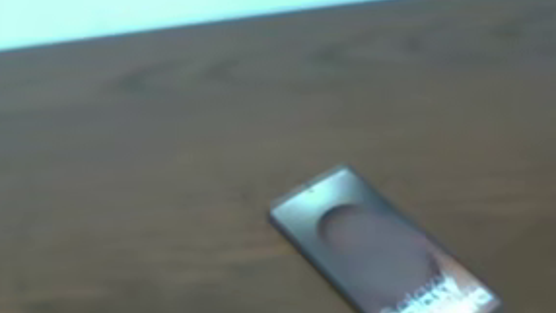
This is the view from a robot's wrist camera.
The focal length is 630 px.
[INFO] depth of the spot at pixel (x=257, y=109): 0.573 meters
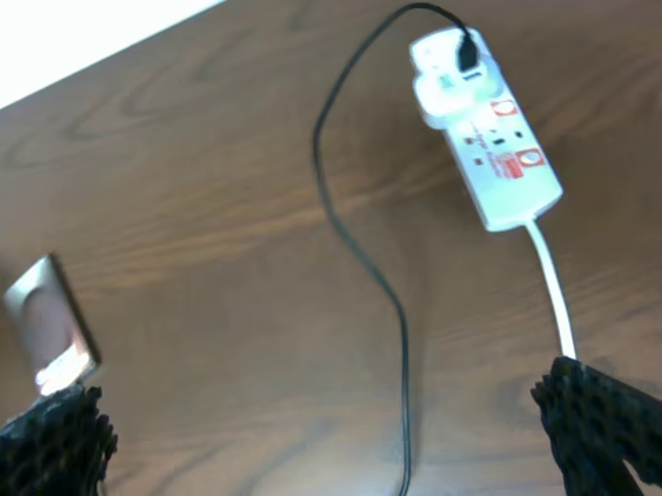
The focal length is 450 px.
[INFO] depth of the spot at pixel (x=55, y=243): 0.526 meters
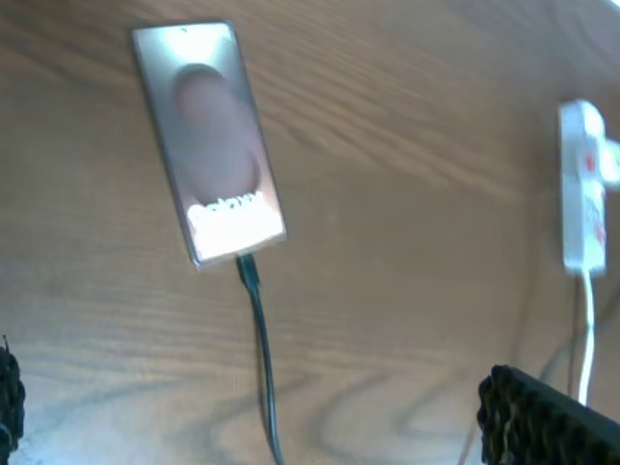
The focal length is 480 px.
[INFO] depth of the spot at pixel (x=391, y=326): 0.427 meters
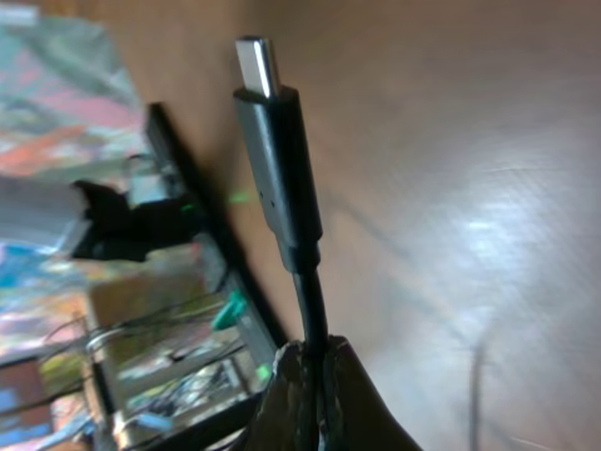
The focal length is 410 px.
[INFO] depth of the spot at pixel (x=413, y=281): 0.291 meters
